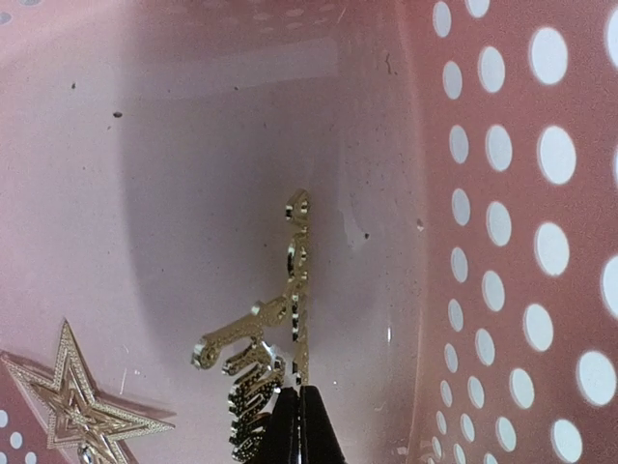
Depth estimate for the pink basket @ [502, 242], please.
~6 cm
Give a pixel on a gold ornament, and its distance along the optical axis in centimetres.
[294, 290], 10 cm
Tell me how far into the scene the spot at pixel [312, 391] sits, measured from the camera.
~9 cm
